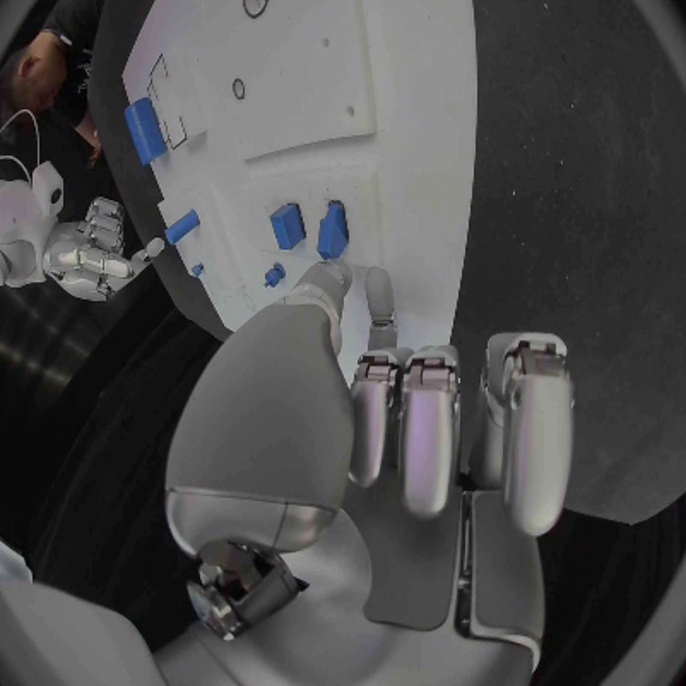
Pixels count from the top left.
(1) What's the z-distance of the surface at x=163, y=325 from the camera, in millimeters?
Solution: 982
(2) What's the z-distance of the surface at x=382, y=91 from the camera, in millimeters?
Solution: 85
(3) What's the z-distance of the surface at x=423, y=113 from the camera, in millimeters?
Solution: 84
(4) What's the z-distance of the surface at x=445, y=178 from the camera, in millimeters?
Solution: 99
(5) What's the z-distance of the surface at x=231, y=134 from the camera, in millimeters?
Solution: 138
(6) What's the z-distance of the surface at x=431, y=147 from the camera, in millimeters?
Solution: 93
